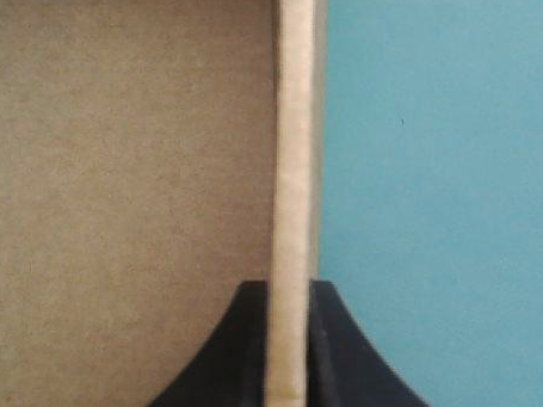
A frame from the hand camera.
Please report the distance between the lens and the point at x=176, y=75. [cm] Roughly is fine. The point at x=176, y=75 sits about 17 cm away.
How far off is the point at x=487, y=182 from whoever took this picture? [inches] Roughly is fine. That's 15 in.
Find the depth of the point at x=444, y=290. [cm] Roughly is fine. About 35 cm from the camera.
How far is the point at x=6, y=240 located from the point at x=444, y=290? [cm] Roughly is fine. My estimate is 25 cm.
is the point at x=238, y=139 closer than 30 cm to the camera Yes
